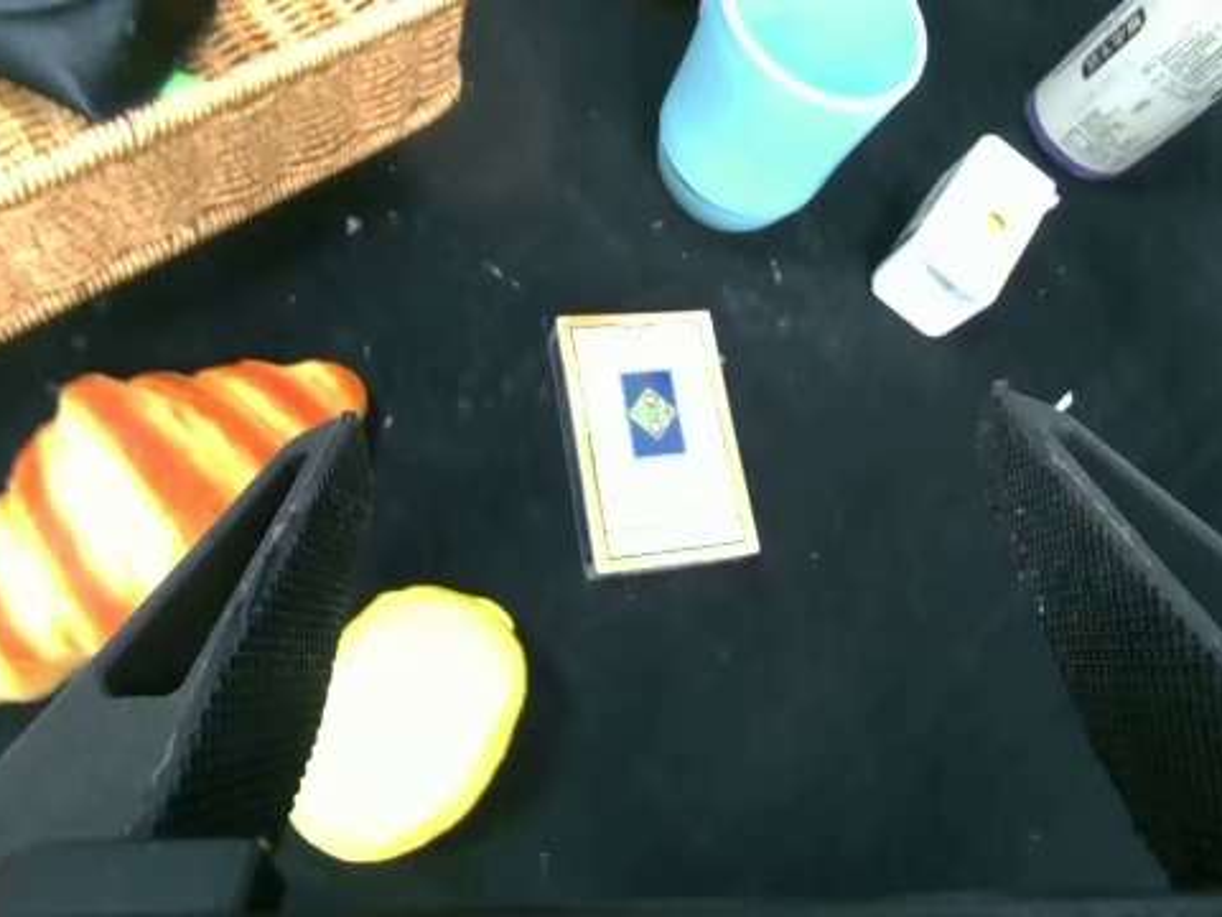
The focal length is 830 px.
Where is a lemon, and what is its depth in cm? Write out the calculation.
Location: (426, 691)
Edge pixels: (379, 859), (453, 591)
Span in the image = sqrt((453 - 379)^2 + (859 - 591)^2) = 278 px
Actual span ≈ 7.2 cm
Distance from the camera = focal length * actual span / span in the image = 830 * 7.2 / 278 = 21.5 cm
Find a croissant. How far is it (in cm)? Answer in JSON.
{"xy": [159, 441], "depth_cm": 22.9}
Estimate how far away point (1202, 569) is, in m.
0.086
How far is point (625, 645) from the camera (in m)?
0.293
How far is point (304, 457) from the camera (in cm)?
10.2
